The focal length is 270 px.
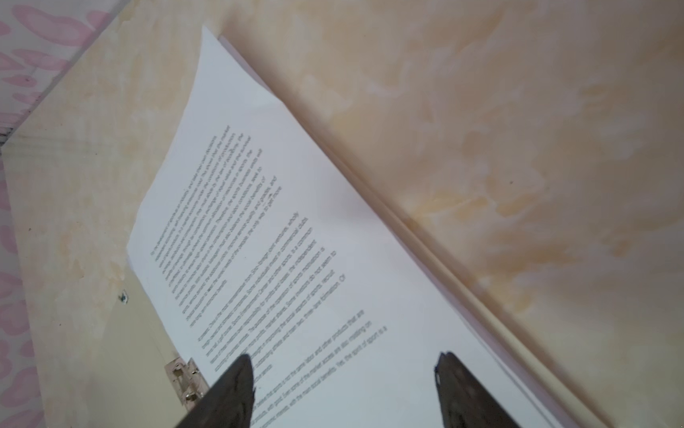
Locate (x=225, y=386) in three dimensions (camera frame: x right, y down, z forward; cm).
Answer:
(-3.3, 4.6, 7.6)

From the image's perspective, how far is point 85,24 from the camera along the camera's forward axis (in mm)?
303

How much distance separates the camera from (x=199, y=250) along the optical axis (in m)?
0.22

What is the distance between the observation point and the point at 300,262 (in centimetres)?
16.8

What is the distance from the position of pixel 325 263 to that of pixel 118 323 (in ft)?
0.96

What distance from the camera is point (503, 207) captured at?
0.11m

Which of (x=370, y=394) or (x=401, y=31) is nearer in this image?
(x=401, y=31)

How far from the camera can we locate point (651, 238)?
0.302 ft

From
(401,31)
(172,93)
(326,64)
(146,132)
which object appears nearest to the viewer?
(401,31)

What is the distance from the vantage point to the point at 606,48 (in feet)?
0.31

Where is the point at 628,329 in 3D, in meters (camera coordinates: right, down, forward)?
(0.105, 0.040, 0.097)

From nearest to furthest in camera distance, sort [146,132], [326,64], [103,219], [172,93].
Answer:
1. [326,64]
2. [172,93]
3. [146,132]
4. [103,219]

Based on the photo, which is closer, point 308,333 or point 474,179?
point 474,179

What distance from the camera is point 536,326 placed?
0.11 m

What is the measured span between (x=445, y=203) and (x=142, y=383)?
346mm

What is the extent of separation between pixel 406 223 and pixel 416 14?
92mm

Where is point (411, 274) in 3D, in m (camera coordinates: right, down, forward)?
(0.035, 0.029, 0.135)

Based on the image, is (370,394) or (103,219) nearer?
(370,394)

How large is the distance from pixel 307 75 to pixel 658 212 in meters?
0.16

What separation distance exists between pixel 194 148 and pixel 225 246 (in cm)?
7.7

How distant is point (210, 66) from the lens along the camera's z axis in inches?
7.66

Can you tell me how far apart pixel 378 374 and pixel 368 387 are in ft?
0.04

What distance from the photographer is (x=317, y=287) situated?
16.3 centimetres
